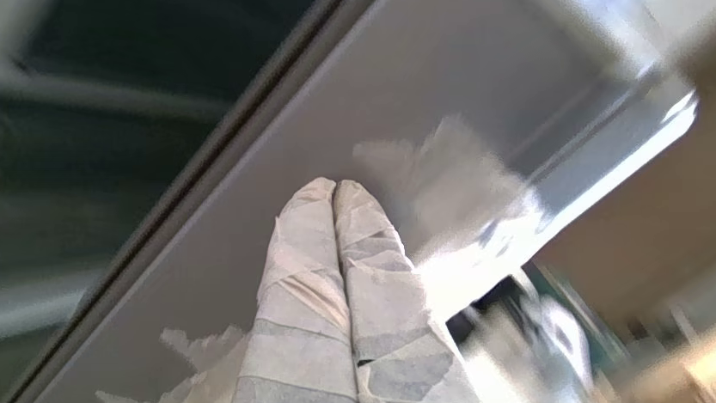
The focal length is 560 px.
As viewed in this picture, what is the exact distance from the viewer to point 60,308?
0.472 meters

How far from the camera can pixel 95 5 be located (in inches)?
12.03

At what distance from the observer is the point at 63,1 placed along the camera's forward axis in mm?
285

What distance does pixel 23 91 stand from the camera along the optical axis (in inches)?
11.93

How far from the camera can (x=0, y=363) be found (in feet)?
1.335

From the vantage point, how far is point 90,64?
0.334 metres
